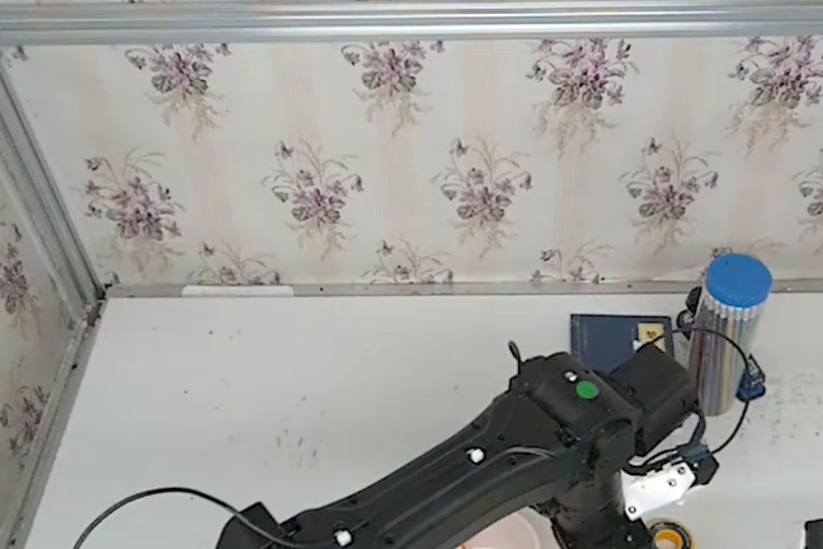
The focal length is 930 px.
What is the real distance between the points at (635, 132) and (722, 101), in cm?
10.5
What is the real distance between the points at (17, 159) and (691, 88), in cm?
78.5
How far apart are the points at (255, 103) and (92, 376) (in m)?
0.393
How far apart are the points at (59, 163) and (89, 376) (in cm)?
25.9
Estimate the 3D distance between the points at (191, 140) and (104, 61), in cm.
12.5
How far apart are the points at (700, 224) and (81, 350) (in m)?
0.833
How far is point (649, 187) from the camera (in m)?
1.175
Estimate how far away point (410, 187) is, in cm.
115.7
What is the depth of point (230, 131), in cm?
109.6
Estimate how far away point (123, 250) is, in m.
1.224
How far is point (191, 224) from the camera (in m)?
1.196
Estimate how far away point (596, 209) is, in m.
1.190
